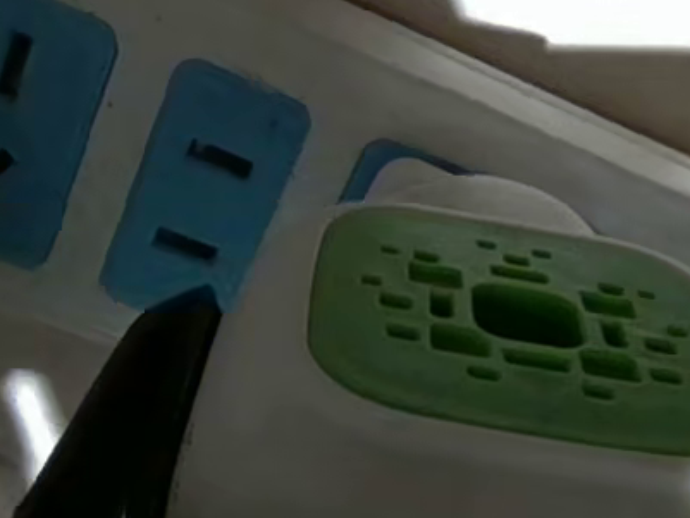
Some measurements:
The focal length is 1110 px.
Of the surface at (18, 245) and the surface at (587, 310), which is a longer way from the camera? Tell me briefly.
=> The surface at (18, 245) is the more distant one.
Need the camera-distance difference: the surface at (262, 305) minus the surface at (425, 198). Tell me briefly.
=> Depth difference is -3.4 cm.
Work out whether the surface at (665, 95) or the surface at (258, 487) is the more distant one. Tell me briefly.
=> That's the surface at (665, 95).
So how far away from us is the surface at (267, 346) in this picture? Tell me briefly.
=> About 8.3 cm from the camera.
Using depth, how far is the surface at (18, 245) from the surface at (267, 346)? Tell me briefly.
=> My estimate is 7.0 cm.
